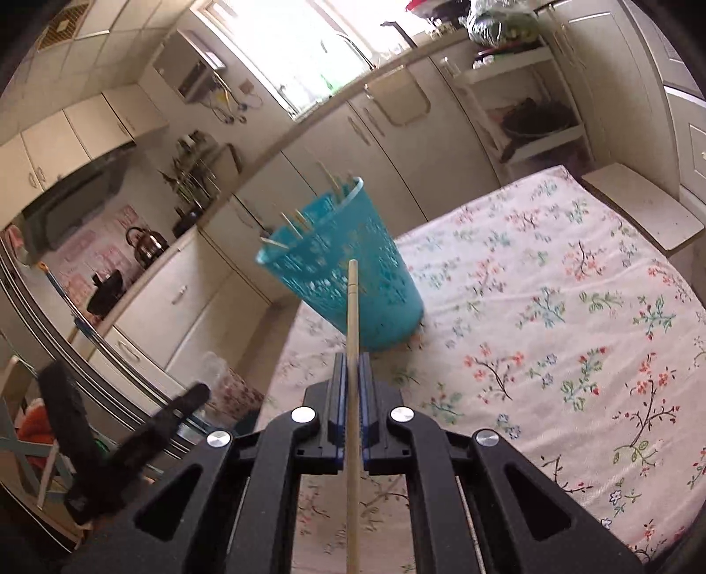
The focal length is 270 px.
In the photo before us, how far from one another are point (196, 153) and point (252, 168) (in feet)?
2.73

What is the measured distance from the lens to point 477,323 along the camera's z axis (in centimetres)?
24.2

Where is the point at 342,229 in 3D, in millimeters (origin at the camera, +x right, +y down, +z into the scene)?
(-8, -54, 218)

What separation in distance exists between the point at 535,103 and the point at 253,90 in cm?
154.8

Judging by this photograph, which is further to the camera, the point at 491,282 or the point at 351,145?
the point at 351,145

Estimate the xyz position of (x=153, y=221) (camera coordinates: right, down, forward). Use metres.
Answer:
(-1.517, -0.570, 1.607)

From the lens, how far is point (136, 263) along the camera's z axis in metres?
1.43

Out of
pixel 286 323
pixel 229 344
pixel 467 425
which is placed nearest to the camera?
pixel 467 425

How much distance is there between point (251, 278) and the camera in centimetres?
160.0

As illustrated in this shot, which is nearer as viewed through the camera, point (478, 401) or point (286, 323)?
point (478, 401)

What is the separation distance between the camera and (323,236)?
0.21 meters

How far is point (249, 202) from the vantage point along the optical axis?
1.23 m

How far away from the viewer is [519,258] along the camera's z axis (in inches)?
10.19

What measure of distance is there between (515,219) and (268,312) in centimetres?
159.2

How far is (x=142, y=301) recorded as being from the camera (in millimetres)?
1007

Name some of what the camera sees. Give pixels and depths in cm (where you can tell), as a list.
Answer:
- single wooden chopstick (353, 309): 14.9 cm
- basket (348, 269)

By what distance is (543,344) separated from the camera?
0.588 ft

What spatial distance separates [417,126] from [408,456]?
107.7 centimetres
